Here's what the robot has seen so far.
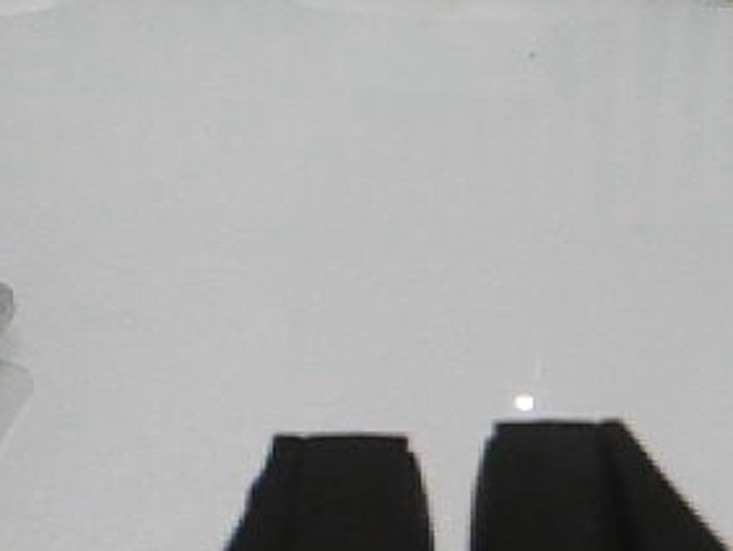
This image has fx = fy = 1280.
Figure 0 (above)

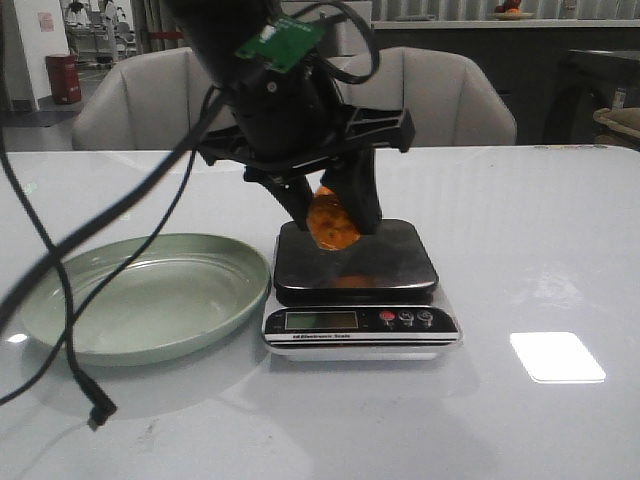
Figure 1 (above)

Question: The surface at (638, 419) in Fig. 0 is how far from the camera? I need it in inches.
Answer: About 17.2 in.

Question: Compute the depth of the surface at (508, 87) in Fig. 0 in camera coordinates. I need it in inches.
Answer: About 27.4 in.

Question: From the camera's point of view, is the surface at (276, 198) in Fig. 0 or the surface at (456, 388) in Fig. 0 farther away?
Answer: The surface at (276, 198) in Fig. 0.

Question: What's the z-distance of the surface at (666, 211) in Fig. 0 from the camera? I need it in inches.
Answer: About 22.3 in.

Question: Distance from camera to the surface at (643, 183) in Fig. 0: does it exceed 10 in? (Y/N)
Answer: Y.

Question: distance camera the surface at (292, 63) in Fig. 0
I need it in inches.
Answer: About 28.9 in.

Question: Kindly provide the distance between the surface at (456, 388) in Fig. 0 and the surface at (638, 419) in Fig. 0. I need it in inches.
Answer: About 2.5 in.

